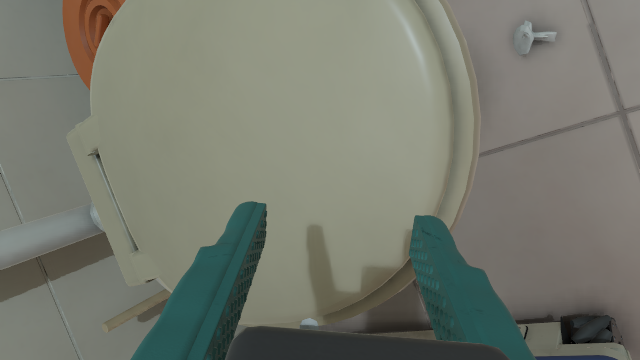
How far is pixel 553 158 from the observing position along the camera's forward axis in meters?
0.607

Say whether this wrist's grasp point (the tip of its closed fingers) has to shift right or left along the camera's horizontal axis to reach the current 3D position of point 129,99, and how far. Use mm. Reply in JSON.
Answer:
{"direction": "left", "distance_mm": 182}

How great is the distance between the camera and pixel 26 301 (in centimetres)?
65.2

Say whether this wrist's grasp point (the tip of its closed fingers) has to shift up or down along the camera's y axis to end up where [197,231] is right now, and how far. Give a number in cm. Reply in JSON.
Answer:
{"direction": "down", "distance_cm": 2.8}

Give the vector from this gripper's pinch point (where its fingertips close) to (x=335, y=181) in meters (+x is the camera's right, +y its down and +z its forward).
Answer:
(0.003, -0.018, 0.130)

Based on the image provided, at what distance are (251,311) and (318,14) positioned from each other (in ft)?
0.838

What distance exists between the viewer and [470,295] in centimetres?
11.3

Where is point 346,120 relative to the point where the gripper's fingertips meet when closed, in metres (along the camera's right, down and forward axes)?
(0.010, -0.057, 0.114)

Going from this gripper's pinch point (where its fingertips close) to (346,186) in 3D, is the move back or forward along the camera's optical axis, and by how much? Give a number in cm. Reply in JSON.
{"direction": "forward", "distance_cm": 12.7}

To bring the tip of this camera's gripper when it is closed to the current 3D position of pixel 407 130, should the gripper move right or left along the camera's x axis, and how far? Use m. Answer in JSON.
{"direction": "right", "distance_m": 0.046}

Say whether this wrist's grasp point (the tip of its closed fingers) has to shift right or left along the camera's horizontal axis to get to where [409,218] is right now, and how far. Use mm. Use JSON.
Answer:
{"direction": "right", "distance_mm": 50}

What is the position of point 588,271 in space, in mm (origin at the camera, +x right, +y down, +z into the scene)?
(385, 131, 619)

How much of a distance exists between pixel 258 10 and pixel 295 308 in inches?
9.07

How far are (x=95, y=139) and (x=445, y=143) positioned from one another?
0.364 metres

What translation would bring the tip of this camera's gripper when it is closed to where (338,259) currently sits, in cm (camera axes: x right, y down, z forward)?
(0.6, 3.9, 14.9)

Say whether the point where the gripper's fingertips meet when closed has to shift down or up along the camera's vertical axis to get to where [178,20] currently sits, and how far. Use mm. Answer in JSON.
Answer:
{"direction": "up", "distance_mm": 145}

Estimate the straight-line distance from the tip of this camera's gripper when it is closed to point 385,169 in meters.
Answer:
0.118

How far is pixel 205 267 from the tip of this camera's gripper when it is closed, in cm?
6.3

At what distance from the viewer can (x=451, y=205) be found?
0.281m

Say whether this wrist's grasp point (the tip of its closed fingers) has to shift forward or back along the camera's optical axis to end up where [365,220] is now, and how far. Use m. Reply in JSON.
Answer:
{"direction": "forward", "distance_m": 0.128}
